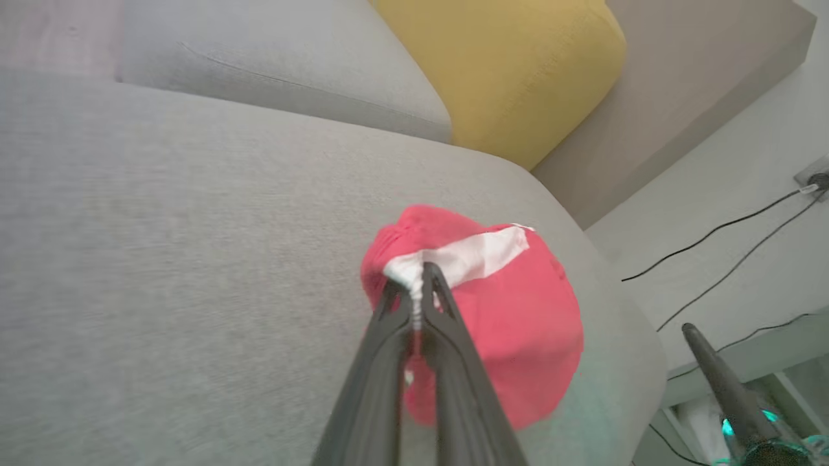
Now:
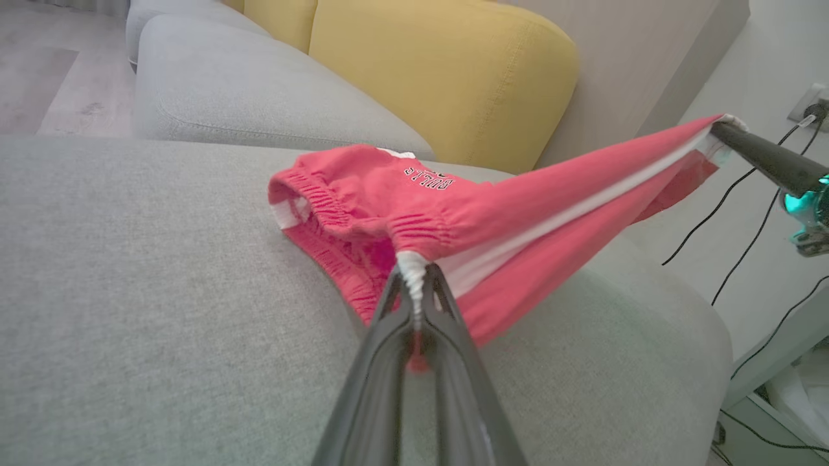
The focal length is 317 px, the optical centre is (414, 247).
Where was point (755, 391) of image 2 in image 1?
[670, 407]
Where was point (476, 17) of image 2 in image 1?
out of view
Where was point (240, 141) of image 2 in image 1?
[254, 86]
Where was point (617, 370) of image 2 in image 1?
[573, 420]
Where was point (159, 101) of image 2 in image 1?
[165, 16]
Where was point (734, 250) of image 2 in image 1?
[697, 284]
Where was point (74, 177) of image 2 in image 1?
[92, 170]
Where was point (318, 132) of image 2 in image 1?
[338, 86]
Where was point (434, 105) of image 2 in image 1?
[464, 70]
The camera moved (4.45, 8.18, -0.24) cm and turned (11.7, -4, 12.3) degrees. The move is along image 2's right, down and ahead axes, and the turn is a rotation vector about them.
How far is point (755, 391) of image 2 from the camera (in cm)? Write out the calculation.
Match in image 1: (670, 407)
Lens distortion: too large to triangulate
Depth by eye ≈ 64.6 cm
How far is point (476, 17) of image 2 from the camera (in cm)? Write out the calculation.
Match in image 1: out of view, so can't triangulate
Depth by eye ≈ 72.3 cm
